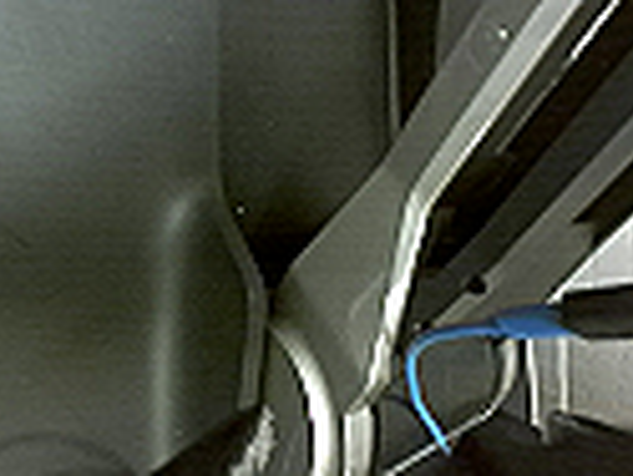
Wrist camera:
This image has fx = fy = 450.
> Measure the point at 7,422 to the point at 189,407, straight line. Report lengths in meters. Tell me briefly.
My estimate is 0.083 meters.
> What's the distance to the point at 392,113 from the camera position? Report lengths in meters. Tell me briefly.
About 0.389 meters from the camera.
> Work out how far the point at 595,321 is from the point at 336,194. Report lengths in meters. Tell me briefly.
Estimated: 0.255 meters.
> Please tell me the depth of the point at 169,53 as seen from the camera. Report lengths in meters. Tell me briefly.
Around 0.228 meters.
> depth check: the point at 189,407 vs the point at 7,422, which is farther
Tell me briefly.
The point at 189,407.
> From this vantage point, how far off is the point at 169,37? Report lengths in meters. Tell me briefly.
Around 0.228 meters.
